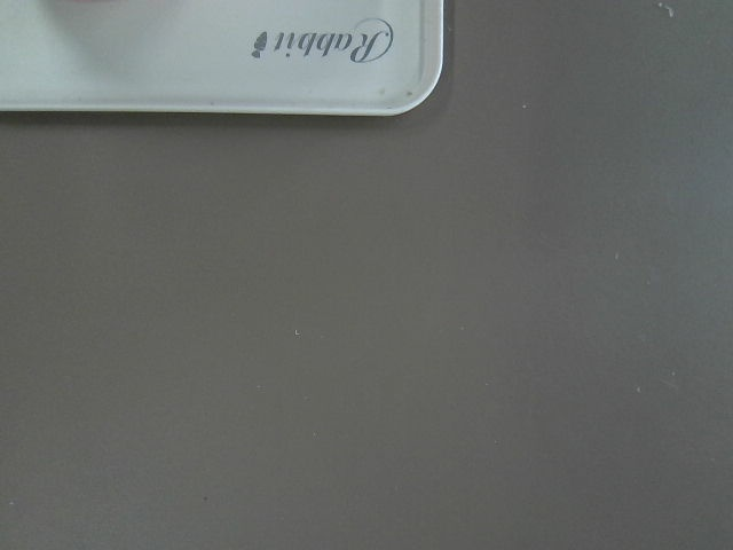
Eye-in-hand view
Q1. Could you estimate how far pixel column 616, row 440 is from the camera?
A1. 34.3 cm

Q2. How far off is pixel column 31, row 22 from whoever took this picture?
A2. 32.1 cm

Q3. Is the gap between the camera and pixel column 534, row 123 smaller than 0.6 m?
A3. yep

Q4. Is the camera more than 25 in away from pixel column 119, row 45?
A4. nope

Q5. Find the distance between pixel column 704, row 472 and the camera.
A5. 34.4 cm

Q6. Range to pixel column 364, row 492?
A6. 34.1 cm

